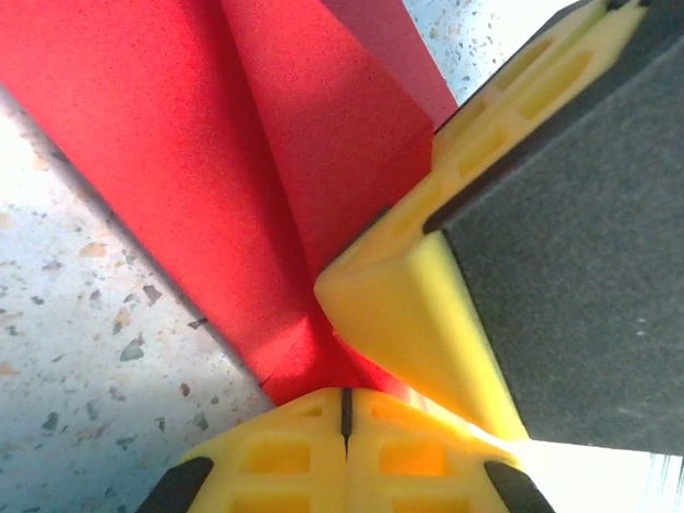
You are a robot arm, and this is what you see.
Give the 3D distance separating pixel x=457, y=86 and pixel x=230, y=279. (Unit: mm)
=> 95
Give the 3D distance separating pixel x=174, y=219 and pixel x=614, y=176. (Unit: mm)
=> 64
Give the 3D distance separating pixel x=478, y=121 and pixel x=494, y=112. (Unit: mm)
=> 4
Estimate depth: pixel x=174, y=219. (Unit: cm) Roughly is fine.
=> 7
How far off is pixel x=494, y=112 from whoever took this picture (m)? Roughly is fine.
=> 0.07
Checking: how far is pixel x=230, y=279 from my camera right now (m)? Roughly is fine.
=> 0.08
